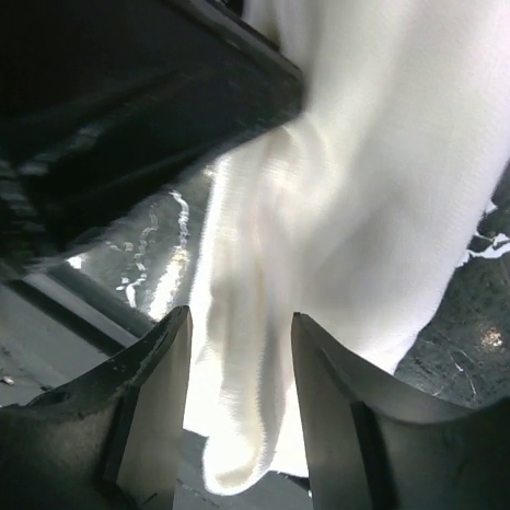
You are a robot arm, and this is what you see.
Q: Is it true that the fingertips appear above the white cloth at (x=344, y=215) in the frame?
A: No.
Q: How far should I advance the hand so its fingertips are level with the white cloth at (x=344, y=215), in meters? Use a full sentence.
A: The forward distance from the fingertips along the approach axis to the white cloth at (x=344, y=215) is 0.018 m.
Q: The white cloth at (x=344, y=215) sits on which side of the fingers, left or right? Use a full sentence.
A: With the gripper as reference, the white cloth at (x=344, y=215) sits to the right.
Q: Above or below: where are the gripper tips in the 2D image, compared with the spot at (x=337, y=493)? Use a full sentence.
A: In the 2D image, the gripper tips are above the spot at (x=337, y=493).
